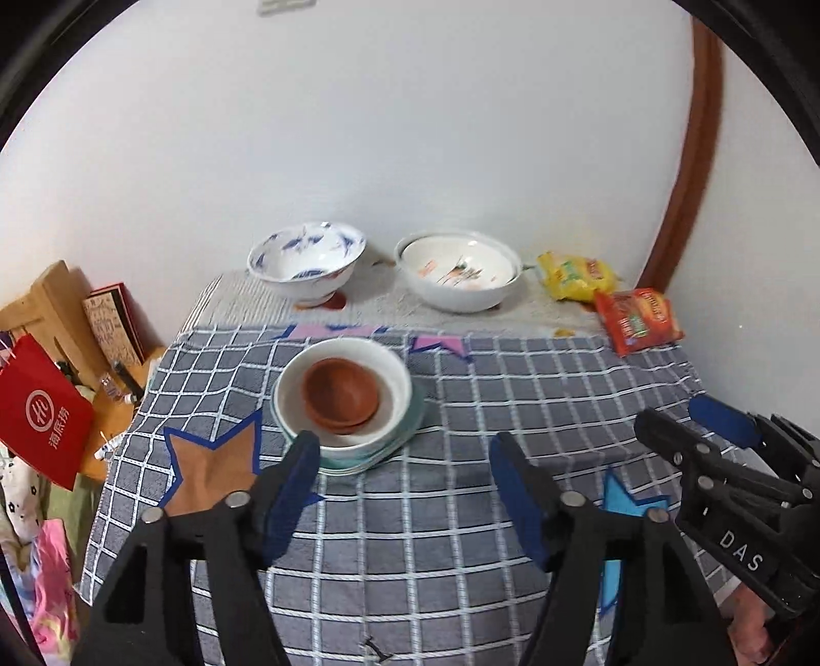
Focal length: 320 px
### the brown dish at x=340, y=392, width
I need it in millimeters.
73 millimeters

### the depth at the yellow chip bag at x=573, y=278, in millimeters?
479 millimeters

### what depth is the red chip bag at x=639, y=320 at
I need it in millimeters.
407 millimeters

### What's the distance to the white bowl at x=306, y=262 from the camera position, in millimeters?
510 millimeters

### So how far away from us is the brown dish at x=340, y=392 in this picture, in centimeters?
29.8 centimeters

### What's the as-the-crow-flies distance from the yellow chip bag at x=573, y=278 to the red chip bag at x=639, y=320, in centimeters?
13.7 centimeters

